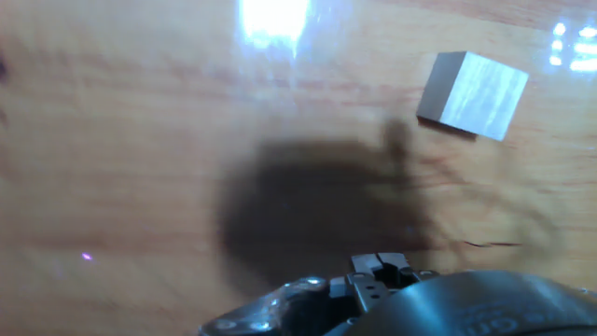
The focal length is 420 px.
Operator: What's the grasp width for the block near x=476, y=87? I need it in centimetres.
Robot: 8.0 cm
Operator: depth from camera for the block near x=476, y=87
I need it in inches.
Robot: 13.9 in
